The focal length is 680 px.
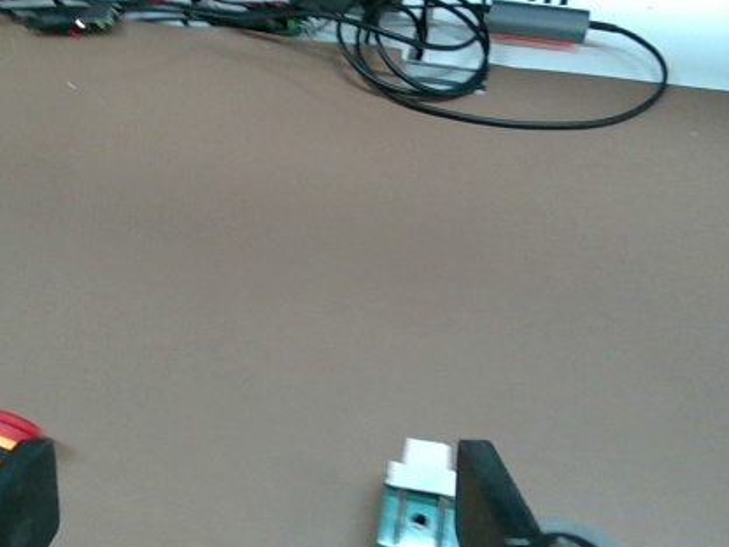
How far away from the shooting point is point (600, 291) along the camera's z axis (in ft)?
1.66

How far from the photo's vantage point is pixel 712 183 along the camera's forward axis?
0.56 meters

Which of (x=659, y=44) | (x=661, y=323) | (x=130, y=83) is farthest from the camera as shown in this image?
(x=659, y=44)

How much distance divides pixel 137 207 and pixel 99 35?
23.7 centimetres

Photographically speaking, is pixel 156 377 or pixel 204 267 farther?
pixel 204 267

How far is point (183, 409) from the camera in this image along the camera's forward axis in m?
0.45

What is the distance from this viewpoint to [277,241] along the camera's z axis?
524 mm

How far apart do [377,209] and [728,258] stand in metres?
0.26

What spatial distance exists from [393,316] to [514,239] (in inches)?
4.57

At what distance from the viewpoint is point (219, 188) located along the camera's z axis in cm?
55.2

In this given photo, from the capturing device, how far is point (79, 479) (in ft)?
1.38

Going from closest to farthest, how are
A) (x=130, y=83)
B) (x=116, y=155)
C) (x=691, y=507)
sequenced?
(x=691, y=507), (x=116, y=155), (x=130, y=83)

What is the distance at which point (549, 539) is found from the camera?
0.379 ft

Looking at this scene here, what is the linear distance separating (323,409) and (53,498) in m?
0.31

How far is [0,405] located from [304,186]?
0.28 metres

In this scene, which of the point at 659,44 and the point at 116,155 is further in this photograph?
the point at 659,44

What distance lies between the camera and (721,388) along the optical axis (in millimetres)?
467

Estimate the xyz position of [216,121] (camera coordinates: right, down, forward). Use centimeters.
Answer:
(-13.3, -13.6, 59.4)

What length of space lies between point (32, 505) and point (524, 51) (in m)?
0.62

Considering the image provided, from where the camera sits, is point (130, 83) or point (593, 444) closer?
point (593, 444)

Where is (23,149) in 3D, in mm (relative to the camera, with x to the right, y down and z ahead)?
(-301, -109, 572)

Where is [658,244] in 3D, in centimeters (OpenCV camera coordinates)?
(22.1, -2.3, 52.9)

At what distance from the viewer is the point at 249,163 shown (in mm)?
567
